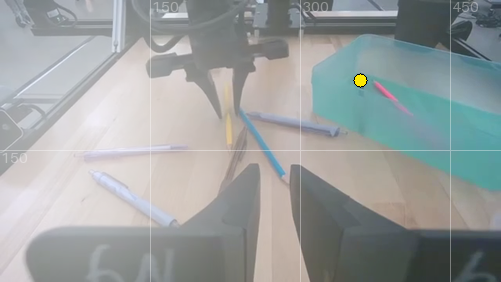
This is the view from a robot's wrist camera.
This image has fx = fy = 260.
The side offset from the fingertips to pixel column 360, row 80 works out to 18.4 centimetres right.
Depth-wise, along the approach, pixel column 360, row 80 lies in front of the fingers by 36.4 centimetres.
